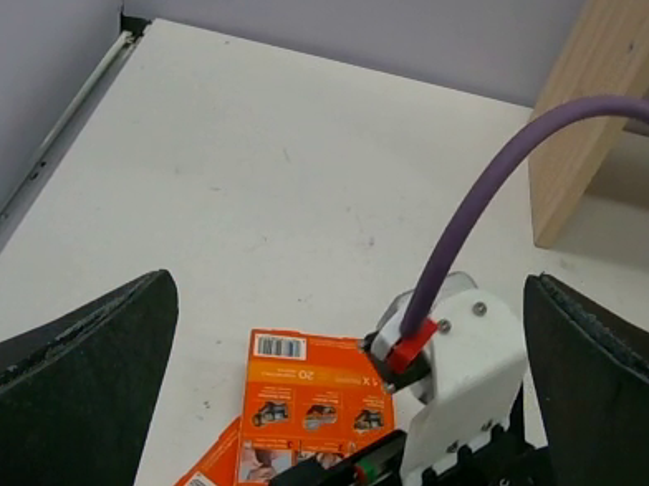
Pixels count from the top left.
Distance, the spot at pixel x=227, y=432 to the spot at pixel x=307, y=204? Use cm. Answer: 24.5 centimeters
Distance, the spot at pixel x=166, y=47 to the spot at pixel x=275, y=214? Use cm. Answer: 27.4 centimeters
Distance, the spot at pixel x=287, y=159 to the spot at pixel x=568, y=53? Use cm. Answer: 31.2 centimeters
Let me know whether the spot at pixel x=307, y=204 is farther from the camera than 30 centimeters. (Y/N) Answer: Y
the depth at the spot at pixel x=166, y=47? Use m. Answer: 0.736 meters
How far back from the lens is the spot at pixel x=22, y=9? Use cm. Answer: 54.5 centimeters
